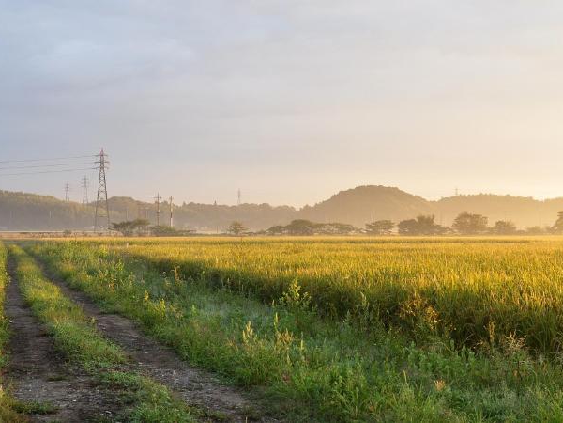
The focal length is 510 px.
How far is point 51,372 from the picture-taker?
28.1 ft

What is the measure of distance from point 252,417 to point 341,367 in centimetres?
166

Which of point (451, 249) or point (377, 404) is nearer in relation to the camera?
point (377, 404)

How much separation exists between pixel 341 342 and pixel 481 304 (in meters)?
2.92

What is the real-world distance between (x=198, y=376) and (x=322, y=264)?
12010 mm

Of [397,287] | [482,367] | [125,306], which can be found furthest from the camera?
[125,306]

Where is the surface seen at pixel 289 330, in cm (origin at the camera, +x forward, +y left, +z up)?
(1132, -19, -266)

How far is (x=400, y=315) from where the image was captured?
10683 mm

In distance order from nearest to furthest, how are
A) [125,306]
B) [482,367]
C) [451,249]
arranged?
[482,367]
[125,306]
[451,249]

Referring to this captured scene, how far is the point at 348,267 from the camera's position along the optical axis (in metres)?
17.8

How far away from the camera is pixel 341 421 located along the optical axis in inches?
250

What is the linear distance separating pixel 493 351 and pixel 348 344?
3001mm

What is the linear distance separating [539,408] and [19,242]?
7640 centimetres

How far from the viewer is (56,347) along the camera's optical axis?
10129 mm

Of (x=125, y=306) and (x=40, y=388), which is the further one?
(x=125, y=306)

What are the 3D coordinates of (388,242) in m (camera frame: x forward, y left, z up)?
(62.50, -13.44, -3.83)

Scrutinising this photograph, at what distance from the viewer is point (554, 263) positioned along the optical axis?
19136 millimetres

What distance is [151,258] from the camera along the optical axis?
29.5 metres

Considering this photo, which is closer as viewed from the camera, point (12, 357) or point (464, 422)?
point (464, 422)

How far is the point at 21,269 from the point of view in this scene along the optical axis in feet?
85.2

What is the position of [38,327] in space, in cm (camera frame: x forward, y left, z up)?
(1230, 577, -276)

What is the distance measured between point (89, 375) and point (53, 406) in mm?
1433

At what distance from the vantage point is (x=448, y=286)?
453 inches
